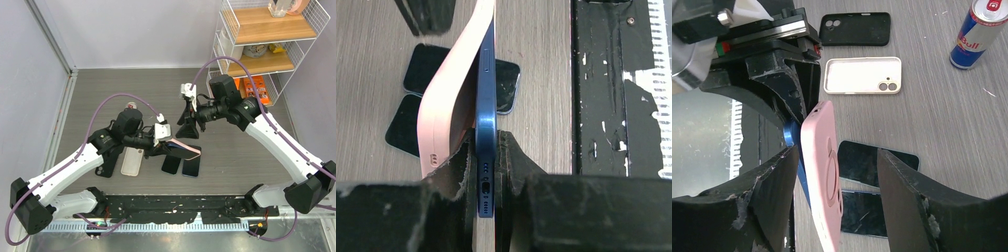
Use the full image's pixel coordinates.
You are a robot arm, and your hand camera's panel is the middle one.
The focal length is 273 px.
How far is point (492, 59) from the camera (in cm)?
12.7
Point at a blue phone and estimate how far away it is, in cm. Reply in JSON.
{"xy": [485, 94], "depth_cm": 10.7}
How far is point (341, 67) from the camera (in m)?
0.36
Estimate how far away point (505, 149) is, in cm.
11.0
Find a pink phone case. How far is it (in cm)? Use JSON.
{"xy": [452, 82], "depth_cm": 10.3}
